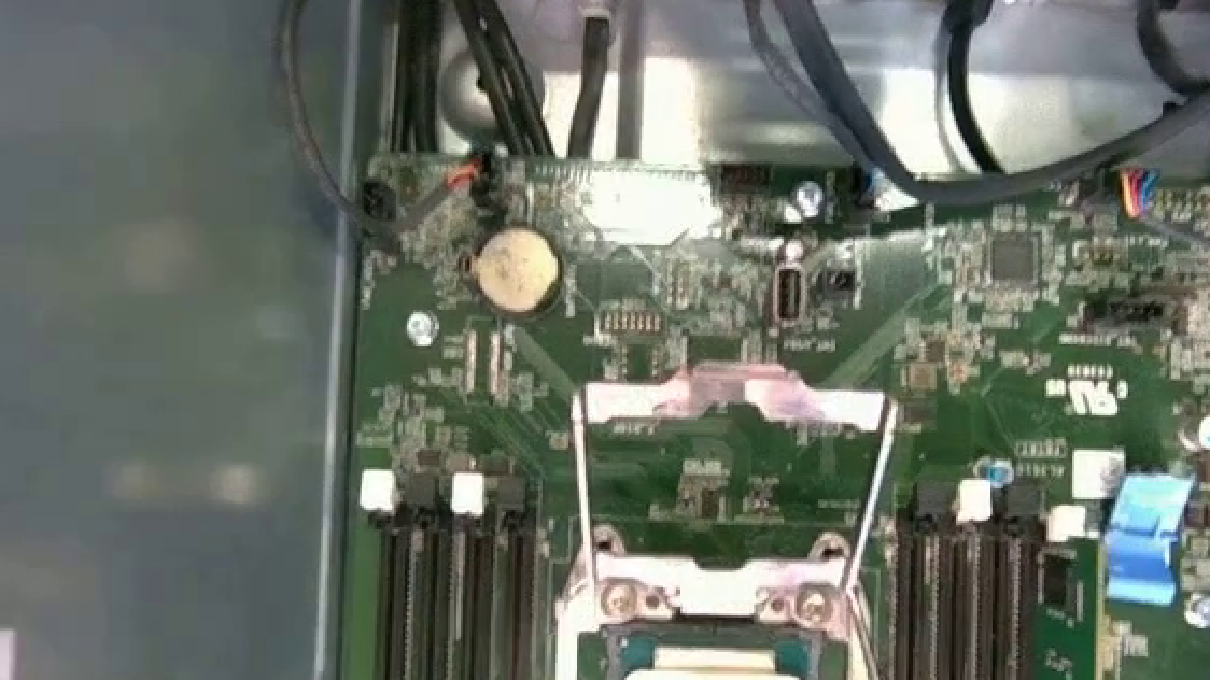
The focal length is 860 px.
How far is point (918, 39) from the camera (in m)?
0.23
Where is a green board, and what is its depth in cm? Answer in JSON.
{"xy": [1036, 332], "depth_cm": 21.2}
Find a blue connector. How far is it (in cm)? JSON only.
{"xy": [1146, 517], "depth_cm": 20.6}
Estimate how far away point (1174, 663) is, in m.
0.21
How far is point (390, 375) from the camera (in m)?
0.21
